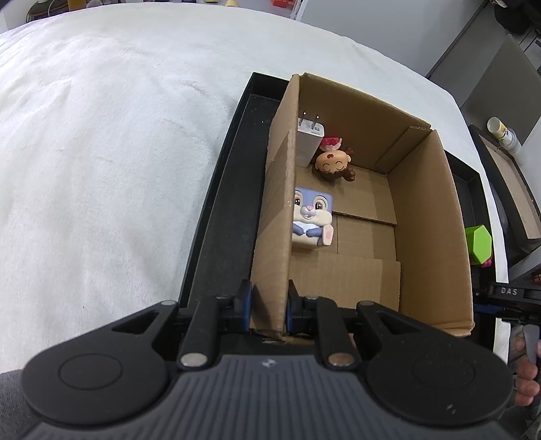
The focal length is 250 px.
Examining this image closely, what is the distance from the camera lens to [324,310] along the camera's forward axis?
86mm

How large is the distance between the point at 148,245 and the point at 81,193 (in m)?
0.092

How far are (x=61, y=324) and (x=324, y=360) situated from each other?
8.31 inches

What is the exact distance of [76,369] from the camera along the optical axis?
45 mm

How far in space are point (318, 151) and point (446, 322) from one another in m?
0.189

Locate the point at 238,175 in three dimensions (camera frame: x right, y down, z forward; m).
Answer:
(-0.027, -0.048, 0.232)

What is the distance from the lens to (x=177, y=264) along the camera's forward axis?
0.191 meters

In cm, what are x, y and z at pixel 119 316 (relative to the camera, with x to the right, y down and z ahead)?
(-11.6, 6.9, 16.3)

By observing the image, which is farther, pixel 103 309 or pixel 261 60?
pixel 261 60

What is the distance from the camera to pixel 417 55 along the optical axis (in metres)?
1.078

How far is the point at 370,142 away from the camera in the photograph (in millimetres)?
227

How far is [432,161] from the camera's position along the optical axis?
0.189 meters

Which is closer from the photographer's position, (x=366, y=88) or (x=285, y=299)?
(x=285, y=299)

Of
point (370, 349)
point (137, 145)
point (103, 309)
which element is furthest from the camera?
point (137, 145)

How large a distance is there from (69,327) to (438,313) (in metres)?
0.294

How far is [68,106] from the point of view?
225 mm

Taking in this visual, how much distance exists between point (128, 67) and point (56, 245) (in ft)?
0.886

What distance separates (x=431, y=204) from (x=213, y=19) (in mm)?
499

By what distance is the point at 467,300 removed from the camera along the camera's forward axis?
5.07 inches

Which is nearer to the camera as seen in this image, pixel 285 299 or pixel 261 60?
pixel 285 299

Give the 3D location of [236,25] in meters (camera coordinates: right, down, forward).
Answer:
(-0.061, -0.386, 0.370)

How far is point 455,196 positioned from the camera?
15.9 centimetres

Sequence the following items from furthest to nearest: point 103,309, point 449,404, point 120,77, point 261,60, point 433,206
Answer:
point 261,60
point 120,77
point 433,206
point 103,309
point 449,404
